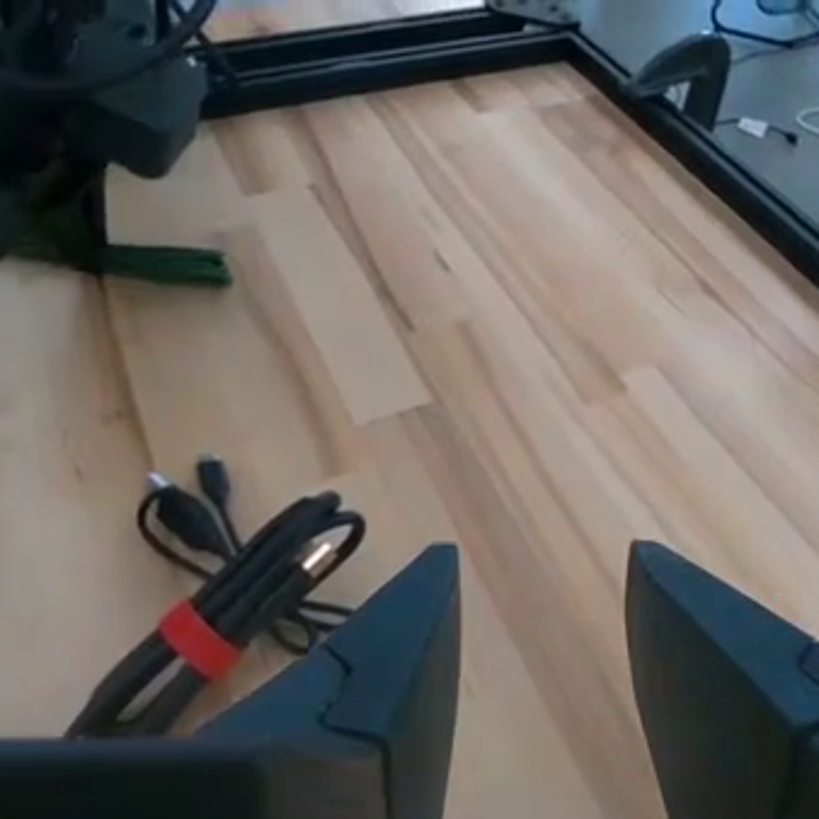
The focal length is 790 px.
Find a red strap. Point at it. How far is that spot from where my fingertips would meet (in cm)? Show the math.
Where the fingertips would meet: pixel (552, 575), depth: about 10.9 cm
Red strap: pixel (204, 650), depth: about 26.8 cm
Forward = object depth - fingertip depth = 26.8 - 10.9 = 15.9 cm
Right of the fingertips: about -10.3 cm
Down from the fingertips: about 5.3 cm
Straight-line distance = sqrt(forward^2 + right^2 + down^2) = sqrt(15.9^2 + (-10.3)^2 + 5.3^2) = 19.7 cm
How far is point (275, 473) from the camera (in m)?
0.36
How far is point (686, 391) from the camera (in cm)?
40.9
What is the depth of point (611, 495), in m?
0.36
